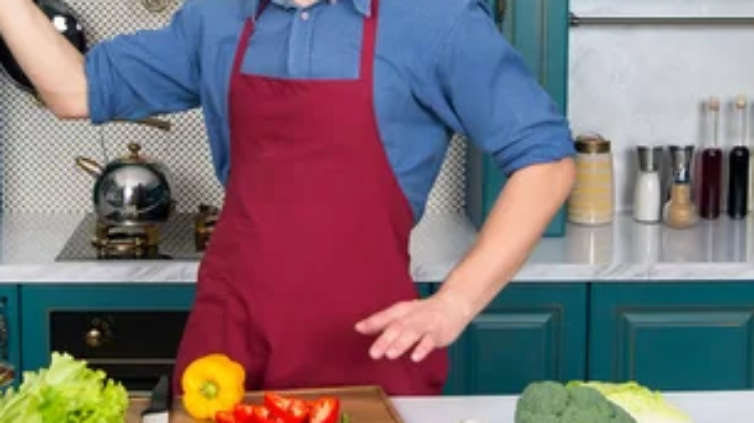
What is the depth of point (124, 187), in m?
3.512
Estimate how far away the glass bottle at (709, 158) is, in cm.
387.3
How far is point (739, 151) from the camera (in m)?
3.871
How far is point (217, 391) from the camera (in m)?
1.911
